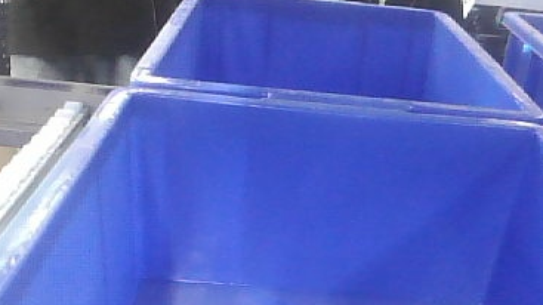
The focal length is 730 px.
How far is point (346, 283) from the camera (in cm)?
63.0
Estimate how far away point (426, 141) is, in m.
0.574
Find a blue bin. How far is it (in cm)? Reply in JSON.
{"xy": [247, 45], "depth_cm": 99.5}
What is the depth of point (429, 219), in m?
0.602
